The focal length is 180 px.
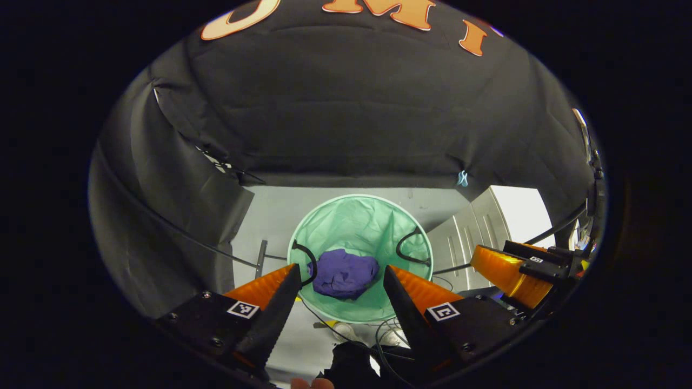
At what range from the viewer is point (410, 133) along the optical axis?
0.635m

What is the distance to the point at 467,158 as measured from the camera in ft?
2.460

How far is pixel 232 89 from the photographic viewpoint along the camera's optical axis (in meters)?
0.369

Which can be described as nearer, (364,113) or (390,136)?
(364,113)

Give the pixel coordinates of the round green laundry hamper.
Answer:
(354, 221)

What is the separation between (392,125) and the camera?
23.39 inches

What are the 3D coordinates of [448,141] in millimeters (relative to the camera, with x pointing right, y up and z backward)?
(481, 292, -663)

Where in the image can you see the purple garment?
(344, 275)

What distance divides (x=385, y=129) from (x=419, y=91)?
0.230m

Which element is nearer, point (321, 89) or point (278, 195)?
point (321, 89)

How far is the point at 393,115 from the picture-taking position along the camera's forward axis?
1.820 feet

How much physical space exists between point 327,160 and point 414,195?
618 millimetres

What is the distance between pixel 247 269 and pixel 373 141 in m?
0.905

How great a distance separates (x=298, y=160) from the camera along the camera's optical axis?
76.3cm

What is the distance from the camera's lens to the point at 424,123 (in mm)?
581

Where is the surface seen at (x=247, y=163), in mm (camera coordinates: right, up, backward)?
(-485, 185, -739)

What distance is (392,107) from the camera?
52.0 cm

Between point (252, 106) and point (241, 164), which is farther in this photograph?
point (241, 164)

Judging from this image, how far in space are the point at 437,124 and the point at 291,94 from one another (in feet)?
1.851
